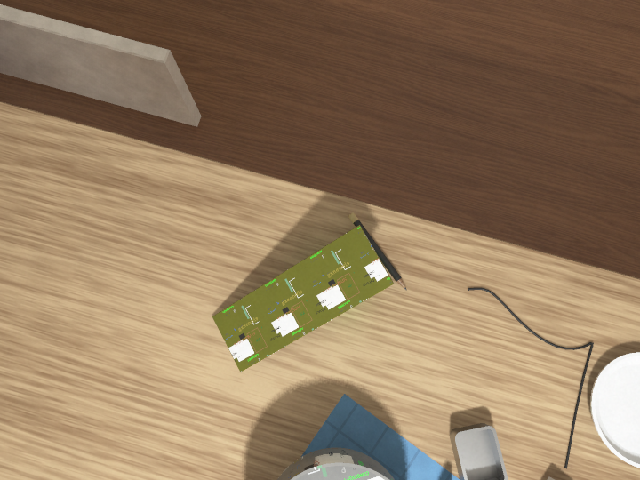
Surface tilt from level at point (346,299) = 22 deg
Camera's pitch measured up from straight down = 12 deg
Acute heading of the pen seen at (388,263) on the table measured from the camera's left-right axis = 55 deg
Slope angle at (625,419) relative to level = 0 deg
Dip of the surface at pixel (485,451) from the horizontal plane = 0 deg
